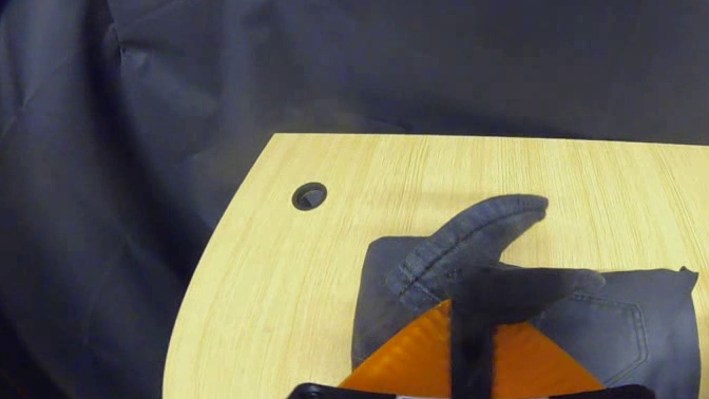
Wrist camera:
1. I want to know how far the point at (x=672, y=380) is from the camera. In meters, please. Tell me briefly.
Relative to the camera, the point at (x=672, y=380) sits at a depth of 0.171 m.
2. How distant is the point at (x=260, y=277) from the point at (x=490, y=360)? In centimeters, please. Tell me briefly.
The distance from the point at (x=490, y=360) to the point at (x=260, y=277) is 39.5 cm.
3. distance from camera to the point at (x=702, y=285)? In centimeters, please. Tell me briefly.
Looking through the camera, the point at (x=702, y=285) is about 22.9 cm away.
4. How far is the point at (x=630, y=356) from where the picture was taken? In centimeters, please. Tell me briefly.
The range from the camera to the point at (x=630, y=356) is 20.4 cm.
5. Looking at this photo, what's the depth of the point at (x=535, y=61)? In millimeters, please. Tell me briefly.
Relative to the camera, the point at (x=535, y=61) sits at a depth of 382 mm.
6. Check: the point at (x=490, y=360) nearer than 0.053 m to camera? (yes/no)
no
